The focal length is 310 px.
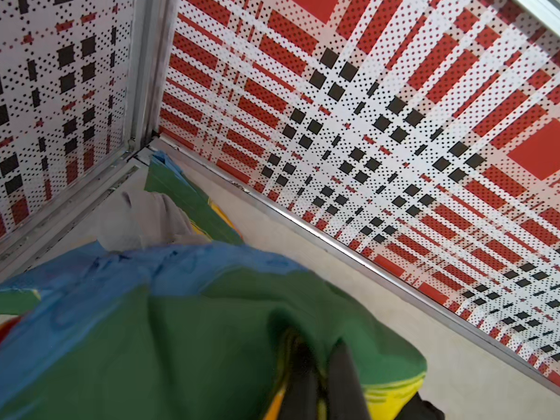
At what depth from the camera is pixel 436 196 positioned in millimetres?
488

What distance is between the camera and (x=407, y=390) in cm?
9.8

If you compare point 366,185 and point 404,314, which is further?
point 404,314

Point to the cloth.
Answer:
(140,343)

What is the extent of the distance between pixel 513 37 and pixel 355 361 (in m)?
0.386

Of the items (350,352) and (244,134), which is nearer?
(350,352)

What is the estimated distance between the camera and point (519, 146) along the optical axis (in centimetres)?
38.2

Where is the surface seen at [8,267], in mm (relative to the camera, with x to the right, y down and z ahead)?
(-320, 61, 427)

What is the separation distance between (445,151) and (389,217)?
0.162 m

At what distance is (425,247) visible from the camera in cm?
57.7

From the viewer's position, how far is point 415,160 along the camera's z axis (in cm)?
45.6

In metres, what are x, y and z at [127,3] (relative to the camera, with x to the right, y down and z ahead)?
(-0.186, -0.240, 0.398)

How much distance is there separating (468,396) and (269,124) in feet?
1.818

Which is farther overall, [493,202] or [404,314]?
[404,314]

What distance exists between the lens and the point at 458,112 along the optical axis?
0.383m

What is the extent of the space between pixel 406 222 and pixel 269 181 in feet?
0.863

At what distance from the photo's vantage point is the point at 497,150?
0.397 metres

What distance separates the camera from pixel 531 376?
0.633 meters
